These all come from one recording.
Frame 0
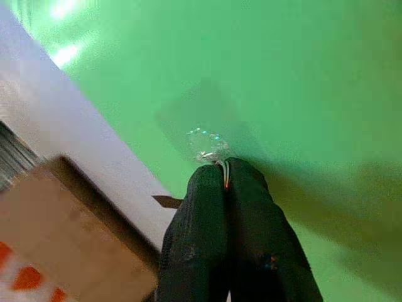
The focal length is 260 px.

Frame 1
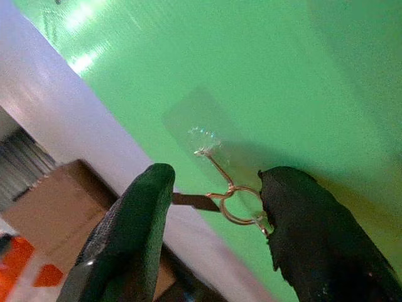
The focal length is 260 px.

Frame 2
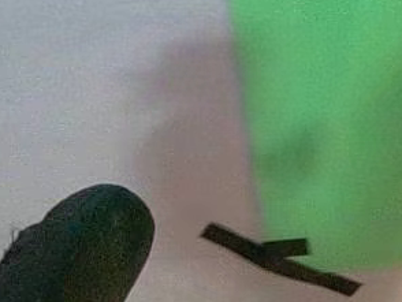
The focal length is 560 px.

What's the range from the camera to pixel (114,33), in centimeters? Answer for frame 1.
Approximately 10.4 cm
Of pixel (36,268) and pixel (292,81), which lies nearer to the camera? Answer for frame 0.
Pixel (292,81)
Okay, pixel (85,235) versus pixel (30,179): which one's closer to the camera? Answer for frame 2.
Pixel (85,235)
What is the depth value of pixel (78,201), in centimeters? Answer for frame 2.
Approximately 9.5 cm
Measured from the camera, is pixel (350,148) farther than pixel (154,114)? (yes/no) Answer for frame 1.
No
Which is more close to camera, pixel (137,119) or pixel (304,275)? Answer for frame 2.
Pixel (137,119)
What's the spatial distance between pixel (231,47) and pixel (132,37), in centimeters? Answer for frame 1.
Approximately 4.4 cm
